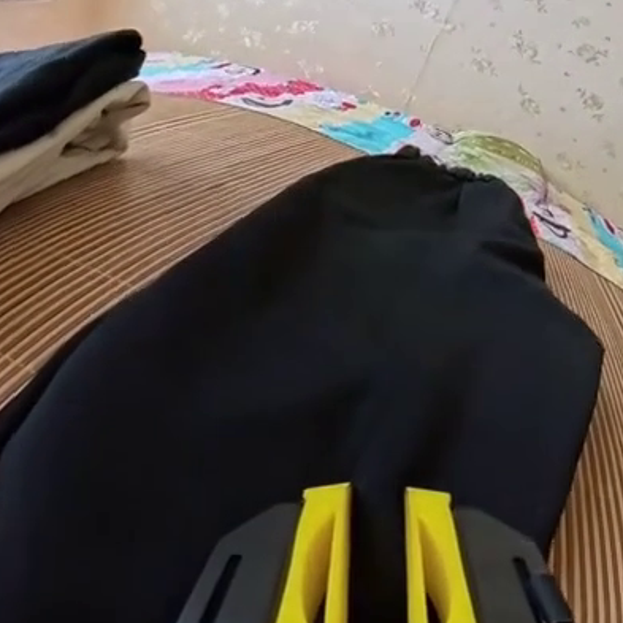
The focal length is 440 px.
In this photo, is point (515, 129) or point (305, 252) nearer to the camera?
point (305, 252)

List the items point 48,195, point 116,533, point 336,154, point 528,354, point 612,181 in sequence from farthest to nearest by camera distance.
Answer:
point 612,181 → point 336,154 → point 48,195 → point 528,354 → point 116,533

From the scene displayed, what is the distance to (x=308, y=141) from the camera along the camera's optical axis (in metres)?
0.82

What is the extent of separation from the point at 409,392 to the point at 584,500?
0.15 meters

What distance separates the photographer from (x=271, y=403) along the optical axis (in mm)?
203

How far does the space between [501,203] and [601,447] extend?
0.36m

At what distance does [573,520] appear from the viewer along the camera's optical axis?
217mm

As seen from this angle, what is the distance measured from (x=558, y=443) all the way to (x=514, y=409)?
32mm

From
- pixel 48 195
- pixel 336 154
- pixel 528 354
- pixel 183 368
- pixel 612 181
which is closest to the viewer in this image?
pixel 183 368

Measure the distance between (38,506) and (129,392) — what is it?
0.199 ft

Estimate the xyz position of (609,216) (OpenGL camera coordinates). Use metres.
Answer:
(1.143, 0.490, -1.611)

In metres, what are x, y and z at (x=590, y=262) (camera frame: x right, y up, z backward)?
(0.561, 0.149, -0.847)

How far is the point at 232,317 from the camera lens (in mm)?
246

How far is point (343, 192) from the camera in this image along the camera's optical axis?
19.35 inches

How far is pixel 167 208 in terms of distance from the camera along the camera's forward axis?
16.97 inches

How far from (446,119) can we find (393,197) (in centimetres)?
138.4

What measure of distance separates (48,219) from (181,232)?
0.410 feet

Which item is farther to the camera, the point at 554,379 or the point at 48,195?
the point at 48,195

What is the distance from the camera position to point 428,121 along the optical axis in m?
1.73

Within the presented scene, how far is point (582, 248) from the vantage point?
0.93 meters

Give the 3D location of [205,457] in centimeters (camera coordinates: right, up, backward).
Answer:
(-4.4, -5.5, -16.9)

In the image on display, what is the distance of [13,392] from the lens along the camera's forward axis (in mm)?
205

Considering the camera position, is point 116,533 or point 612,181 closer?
point 116,533
